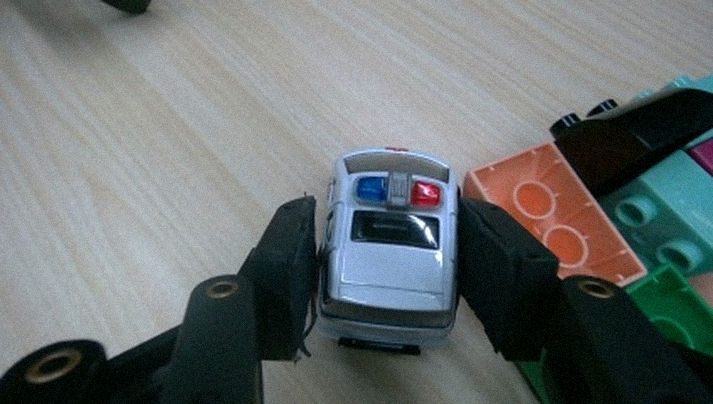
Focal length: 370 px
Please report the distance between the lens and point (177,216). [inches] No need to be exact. 5 in
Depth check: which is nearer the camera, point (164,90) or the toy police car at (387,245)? The toy police car at (387,245)
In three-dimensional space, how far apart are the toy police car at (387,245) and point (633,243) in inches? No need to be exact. 4 in
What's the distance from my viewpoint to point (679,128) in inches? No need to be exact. 4 in
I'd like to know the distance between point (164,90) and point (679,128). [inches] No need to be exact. 7 in
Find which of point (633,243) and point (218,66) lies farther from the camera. Point (218,66)
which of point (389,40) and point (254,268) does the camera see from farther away Point (389,40)
